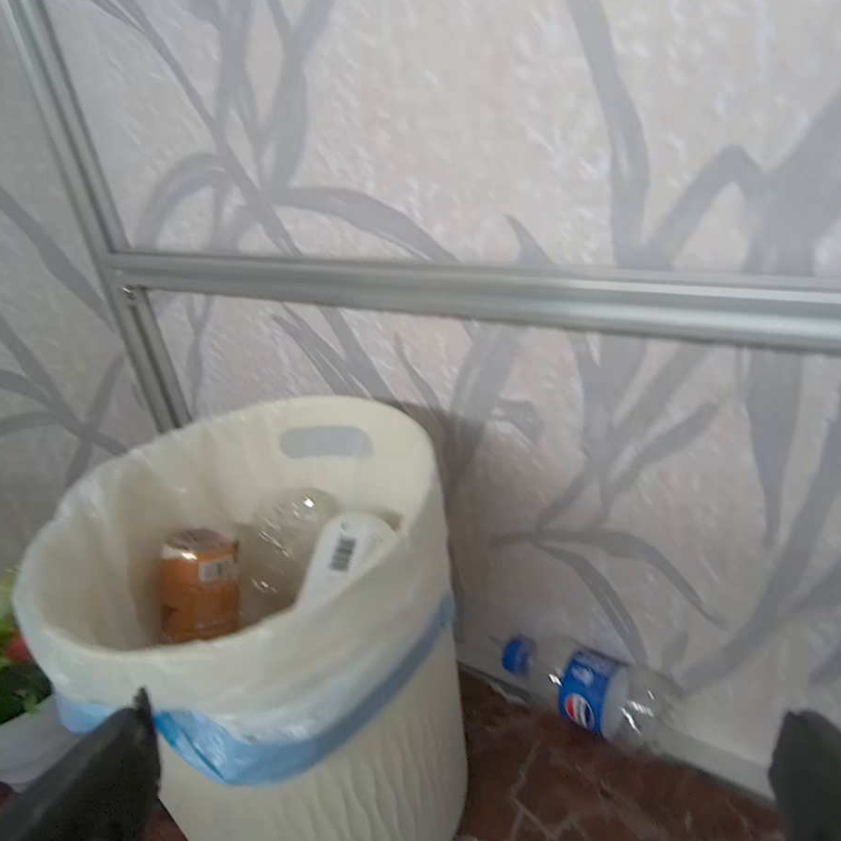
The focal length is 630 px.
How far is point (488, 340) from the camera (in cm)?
51.3
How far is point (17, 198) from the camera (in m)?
0.653
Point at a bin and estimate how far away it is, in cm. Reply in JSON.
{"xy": [309, 714], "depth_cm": 32.7}
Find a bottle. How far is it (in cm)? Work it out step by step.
Pixel: (613, 698)
Opposite edges: (501, 658), (667, 721)
Size in pixels = √((667 - 501)² + (721 - 658)²) = 178 px
Real size ≈ 15.7 cm
Depth = focal length × real size / size in pixels = 630 × 15.7 / 178 = 55.6 cm
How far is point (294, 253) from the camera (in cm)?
58.8
